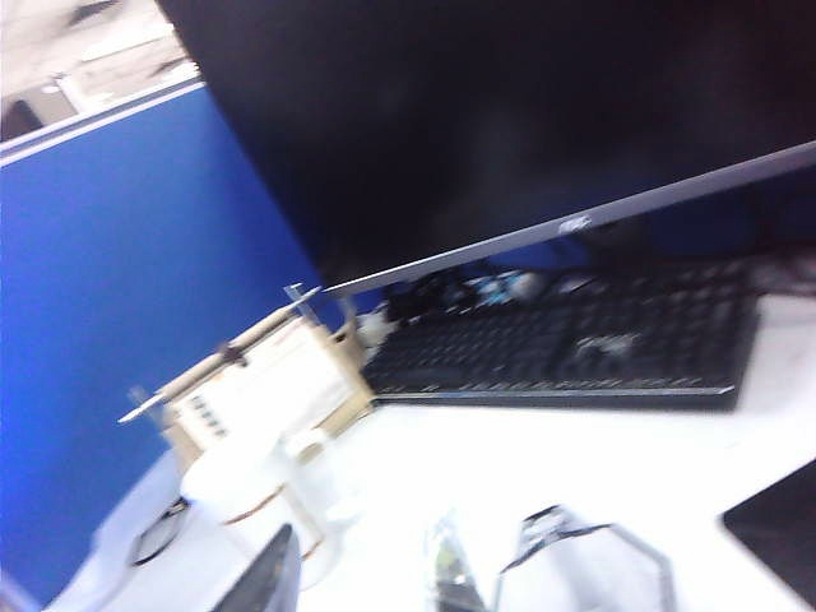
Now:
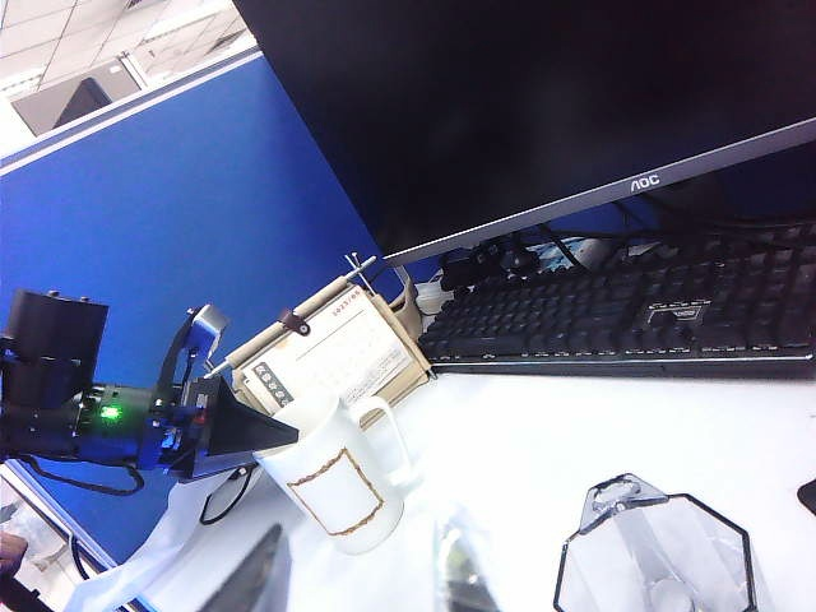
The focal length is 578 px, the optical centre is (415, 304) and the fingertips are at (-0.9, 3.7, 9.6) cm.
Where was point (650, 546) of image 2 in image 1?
[582, 576]
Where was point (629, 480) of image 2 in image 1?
[560, 511]
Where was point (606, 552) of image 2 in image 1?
[540, 582]
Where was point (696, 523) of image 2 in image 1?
[622, 553]
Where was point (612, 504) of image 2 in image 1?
[544, 535]
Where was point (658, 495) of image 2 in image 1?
[587, 525]
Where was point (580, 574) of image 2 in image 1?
[515, 604]
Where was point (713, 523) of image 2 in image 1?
[635, 553]
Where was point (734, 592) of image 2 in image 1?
out of view
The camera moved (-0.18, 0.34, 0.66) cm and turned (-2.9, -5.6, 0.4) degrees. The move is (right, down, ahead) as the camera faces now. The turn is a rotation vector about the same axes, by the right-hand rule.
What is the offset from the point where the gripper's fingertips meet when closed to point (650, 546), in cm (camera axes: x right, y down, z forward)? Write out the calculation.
Match in image 1: (582, 576)
Lens distortion: small
Corrected for the turn = (582, 576) rotated by (2.9, 5.6, -0.4) degrees = (642, 548)
Disparity in x = 642 - 650 = -8 px, too small to triangulate
Estimated depth ≈ 29.0 cm
Right of the camera ≈ 11.7 cm
Down from the camera ≈ 12.0 cm
Offset = (right, down, depth) - fingertips = (11.7, 12.0, 29.0) - (-0.9, 3.7, 9.6) = (12.6, 8.3, 19.4) cm
If I closed now, would that point be between the fingertips? no
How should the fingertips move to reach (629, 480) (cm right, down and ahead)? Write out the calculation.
Match in image 1: (560, 511)
Lens distortion: small
Corrected for the turn = (560, 511) rotated by (2.9, 5.6, -0.4) degrees = (620, 483)
Disparity in x = 620 - 629 = -9 px, too small to triangulate
Estimated depth ≈ 28.6 cm
Right of the camera = (x - centre x) * depth / focal length = (629 - 415) * 28.6 / 578 = 10.6 cm
Down from the camera = (y - centre y) * depth / focal length = (480 - 304) * 28.6 / 578 = 8.7 cm
Offset = (right, down, depth) - fingertips = (10.6, 8.7, 28.6) - (-0.9, 3.7, 9.6) = (11.5, 5.0, 19.0) cm
If I closed now, would that point be between the fingertips? no
